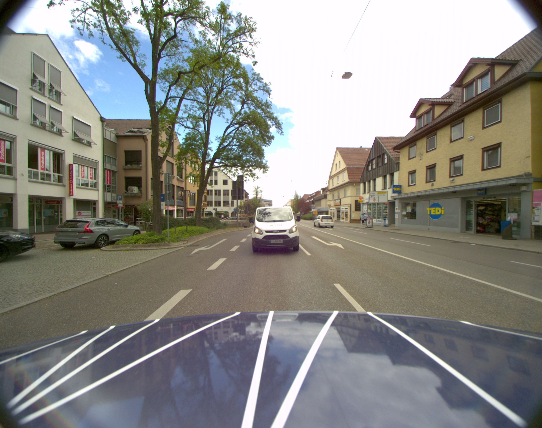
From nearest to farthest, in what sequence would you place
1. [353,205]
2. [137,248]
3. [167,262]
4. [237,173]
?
1. [167,262]
2. [137,248]
3. [237,173]
4. [353,205]

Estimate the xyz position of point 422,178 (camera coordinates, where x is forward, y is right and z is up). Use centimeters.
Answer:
(1747, 1385, 341)

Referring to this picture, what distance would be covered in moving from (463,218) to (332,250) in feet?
41.2

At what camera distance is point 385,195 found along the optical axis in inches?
785

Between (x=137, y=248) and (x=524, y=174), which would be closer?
(x=137, y=248)

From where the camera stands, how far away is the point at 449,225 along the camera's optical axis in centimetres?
1469

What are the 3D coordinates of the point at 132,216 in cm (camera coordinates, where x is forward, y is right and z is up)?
(2672, -1967, -1)

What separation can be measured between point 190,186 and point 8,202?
23060 millimetres

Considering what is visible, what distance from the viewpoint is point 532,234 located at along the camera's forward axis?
10.1 metres

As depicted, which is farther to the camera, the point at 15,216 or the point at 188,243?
the point at 15,216

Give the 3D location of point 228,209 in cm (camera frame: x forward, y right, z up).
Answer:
(5875, -1353, 194)

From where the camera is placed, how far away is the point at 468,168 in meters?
13.3

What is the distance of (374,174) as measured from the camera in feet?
84.0

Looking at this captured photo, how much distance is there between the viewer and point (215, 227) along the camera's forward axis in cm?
1994

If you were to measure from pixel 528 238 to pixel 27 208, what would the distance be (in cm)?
3174

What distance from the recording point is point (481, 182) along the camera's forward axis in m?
12.5

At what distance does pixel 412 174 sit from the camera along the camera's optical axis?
62.3 ft

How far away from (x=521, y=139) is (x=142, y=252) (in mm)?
20958

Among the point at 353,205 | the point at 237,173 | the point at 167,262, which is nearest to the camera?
the point at 167,262

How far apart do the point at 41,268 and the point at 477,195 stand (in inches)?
901

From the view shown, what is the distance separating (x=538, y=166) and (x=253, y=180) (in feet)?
63.7

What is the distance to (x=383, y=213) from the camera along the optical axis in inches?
934

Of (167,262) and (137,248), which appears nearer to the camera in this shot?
(167,262)
